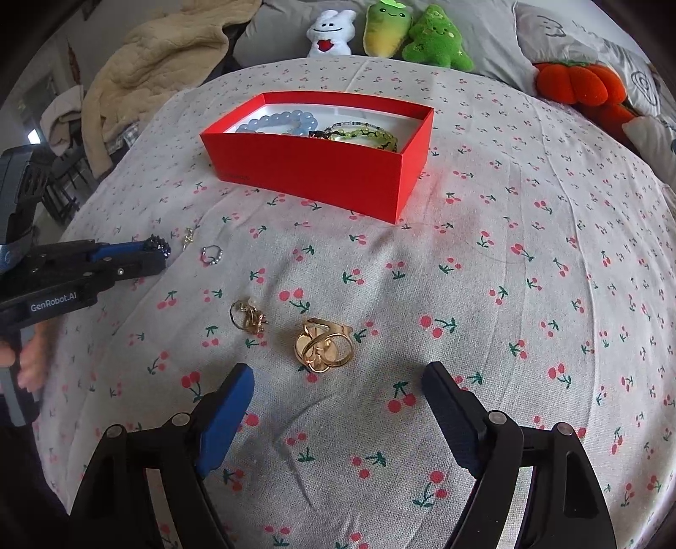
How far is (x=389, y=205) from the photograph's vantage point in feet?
0.526

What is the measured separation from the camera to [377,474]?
0.289 feet

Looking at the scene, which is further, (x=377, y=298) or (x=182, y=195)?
(x=182, y=195)

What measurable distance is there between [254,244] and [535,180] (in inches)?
10.13

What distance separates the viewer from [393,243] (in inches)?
6.19

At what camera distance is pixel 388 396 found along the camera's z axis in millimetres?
110

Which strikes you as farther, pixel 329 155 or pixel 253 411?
pixel 329 155

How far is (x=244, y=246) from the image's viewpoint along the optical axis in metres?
0.167

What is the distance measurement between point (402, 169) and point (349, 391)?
0.123 metres

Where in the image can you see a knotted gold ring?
(249, 318)

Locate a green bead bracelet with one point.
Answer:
(363, 133)

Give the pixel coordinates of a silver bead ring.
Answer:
(211, 254)

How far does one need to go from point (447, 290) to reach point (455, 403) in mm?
71

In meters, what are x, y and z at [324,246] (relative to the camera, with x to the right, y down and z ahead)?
(-0.009, -0.031, 0.157)

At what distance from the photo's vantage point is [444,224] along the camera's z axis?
0.541ft

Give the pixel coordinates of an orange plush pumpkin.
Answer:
(579,80)

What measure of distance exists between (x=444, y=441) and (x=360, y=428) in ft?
0.125

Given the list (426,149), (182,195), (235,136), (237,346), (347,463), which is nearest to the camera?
(347,463)

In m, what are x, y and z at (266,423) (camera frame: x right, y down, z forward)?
(-0.033, 0.057, 0.105)

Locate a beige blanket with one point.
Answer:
(160, 63)

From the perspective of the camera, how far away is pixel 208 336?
0.444 feet

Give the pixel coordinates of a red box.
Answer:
[320,168]

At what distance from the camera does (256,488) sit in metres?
0.086
